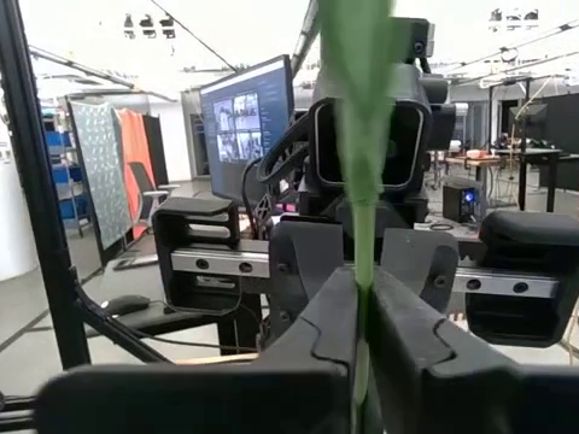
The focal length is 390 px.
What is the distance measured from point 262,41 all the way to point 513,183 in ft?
12.378

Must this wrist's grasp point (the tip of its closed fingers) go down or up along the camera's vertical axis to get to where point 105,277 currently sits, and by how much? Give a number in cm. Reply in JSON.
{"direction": "down", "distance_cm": 17.9}

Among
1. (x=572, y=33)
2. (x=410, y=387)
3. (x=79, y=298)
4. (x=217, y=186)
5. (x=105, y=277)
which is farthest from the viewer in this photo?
(x=572, y=33)

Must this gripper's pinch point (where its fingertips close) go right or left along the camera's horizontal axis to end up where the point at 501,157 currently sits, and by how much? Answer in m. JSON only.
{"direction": "right", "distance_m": 2.746}

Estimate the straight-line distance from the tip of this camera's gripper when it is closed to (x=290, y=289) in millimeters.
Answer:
67

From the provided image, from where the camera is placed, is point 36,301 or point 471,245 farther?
point 36,301

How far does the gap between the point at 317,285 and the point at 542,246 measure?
101mm

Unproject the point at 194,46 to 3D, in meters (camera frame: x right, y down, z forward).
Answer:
(-1.166, -2.122, 4.943)

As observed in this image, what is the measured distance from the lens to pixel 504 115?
5.015m

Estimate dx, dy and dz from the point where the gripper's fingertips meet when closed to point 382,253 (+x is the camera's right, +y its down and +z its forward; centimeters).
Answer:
(1.8, -0.4, 4.7)

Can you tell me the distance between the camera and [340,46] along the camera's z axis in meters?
0.084

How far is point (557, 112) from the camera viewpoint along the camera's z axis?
4.493 meters

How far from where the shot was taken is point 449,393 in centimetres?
4.7

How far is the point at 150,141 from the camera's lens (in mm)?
5096

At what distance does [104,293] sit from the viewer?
117.0 cm

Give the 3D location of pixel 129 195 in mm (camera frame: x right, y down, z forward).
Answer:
(-1630, -217, 4143)

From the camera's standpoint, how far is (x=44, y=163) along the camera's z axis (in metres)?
0.633

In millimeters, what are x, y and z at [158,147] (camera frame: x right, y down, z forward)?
(-1655, -885, 5117)

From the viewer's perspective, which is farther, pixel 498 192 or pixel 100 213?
pixel 498 192

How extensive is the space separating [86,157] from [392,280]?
4.153m

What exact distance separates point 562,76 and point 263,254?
614.2 cm

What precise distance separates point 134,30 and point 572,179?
5754mm

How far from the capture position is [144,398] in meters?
0.035

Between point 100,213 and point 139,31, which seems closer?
point 100,213

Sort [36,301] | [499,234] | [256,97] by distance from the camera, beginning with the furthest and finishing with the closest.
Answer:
[36,301], [256,97], [499,234]

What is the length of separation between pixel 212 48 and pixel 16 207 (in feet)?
9.073

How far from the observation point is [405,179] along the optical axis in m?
0.178
